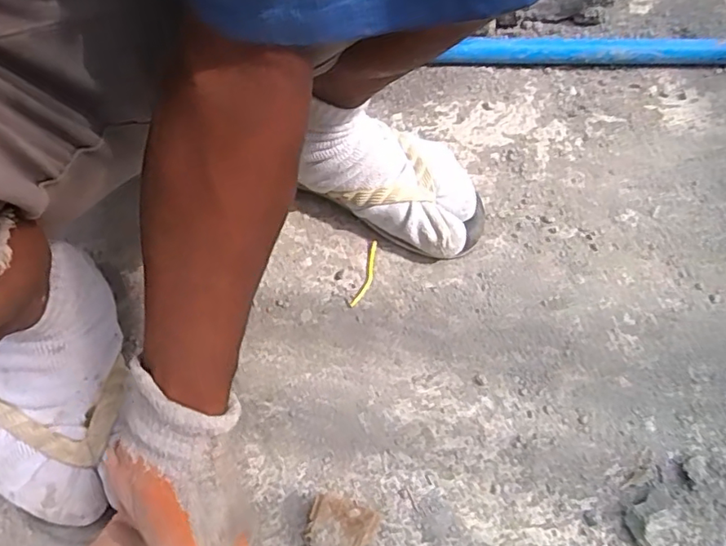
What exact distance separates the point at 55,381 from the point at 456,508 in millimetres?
304

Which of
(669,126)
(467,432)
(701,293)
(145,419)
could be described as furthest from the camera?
(669,126)

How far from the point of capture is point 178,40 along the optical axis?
256 millimetres

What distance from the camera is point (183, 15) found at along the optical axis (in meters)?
0.249

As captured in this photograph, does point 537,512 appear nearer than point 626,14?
Yes

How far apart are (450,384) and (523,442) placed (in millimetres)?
70

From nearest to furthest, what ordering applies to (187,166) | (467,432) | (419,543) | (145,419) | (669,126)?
(187,166)
(145,419)
(419,543)
(467,432)
(669,126)

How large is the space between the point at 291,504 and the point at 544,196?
0.361m

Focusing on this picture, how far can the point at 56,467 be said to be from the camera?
0.385 m

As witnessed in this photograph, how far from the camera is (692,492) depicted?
40.4 centimetres

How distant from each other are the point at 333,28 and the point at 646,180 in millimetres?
423

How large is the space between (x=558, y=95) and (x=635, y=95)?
8.1 centimetres

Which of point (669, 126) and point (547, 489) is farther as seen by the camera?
point (669, 126)

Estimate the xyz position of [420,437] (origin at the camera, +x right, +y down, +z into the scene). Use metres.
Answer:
(0.045, 0.129, 0.431)

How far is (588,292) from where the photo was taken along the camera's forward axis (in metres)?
0.488

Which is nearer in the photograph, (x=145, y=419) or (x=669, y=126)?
(x=145, y=419)

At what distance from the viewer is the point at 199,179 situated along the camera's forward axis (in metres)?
0.274

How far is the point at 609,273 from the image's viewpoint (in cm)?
49.5

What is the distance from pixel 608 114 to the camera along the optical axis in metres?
0.590

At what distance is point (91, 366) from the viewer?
401 millimetres

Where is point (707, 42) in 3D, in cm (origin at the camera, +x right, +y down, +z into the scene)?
(37.8, -25.2, 60.6)

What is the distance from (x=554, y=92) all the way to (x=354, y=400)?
0.406m

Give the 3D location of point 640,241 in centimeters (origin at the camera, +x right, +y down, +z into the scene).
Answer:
(25.8, -2.9, 51.1)
